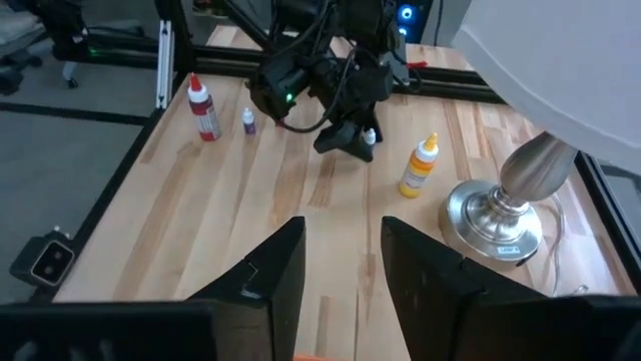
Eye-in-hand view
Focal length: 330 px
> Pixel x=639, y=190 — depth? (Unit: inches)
About 61.5 in.
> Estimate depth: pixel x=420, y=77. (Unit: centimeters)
About 64.6 cm.
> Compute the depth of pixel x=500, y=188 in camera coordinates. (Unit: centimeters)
About 40.0 cm.
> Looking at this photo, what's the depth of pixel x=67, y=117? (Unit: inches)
About 70.1 in.
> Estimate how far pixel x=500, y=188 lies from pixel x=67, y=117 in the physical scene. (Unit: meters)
About 2.149 m.
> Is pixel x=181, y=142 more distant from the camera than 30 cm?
Yes.
